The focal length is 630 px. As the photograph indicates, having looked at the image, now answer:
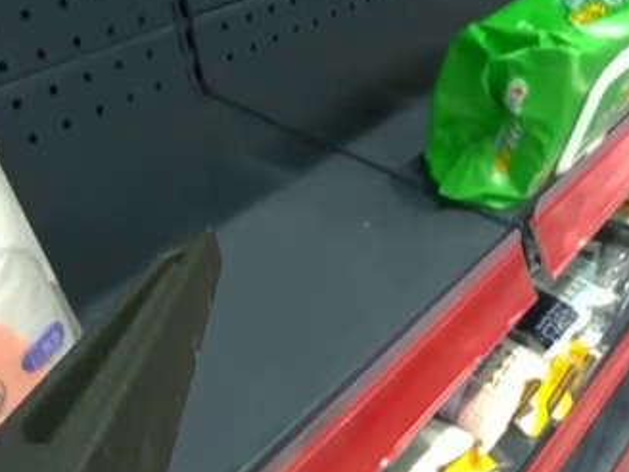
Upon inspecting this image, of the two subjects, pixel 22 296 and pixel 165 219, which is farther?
pixel 165 219

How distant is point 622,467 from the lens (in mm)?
1082

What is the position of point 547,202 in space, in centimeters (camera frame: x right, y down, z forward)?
(13.1, -1.9, 34.4)

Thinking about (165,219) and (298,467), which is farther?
(165,219)

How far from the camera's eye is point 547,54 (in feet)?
0.956

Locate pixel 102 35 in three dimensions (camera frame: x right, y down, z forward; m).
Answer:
(-0.143, -0.138, 0.478)

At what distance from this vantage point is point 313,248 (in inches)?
14.25

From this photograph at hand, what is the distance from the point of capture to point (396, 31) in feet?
1.983

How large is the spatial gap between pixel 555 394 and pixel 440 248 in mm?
445

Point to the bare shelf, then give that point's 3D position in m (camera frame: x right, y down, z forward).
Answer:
(323,290), at (0.005, 0.029, 0.333)

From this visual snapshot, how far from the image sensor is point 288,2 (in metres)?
0.573

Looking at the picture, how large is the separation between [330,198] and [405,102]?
0.129m

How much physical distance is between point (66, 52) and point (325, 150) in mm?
184

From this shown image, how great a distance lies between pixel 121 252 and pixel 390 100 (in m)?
0.226

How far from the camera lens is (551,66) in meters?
0.293

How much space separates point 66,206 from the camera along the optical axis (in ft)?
1.413

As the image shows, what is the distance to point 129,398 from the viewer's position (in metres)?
0.094

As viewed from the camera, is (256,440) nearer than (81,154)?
Yes
